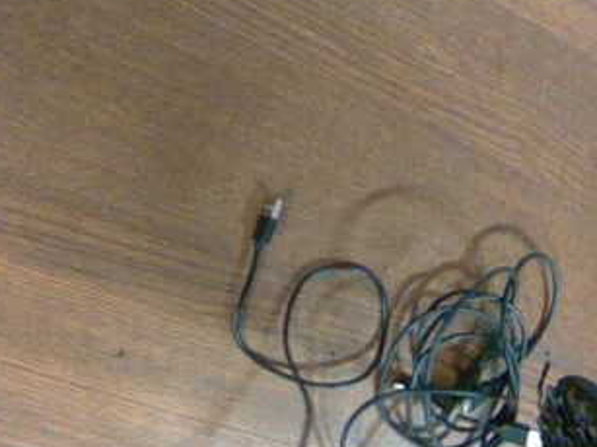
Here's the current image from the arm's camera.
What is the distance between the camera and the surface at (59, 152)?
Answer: 0.349 metres
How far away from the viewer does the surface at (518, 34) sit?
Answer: 0.461 metres
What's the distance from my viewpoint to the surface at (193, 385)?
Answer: 0.385 metres
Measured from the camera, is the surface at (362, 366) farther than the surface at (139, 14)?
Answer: yes
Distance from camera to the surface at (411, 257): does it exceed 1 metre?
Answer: no
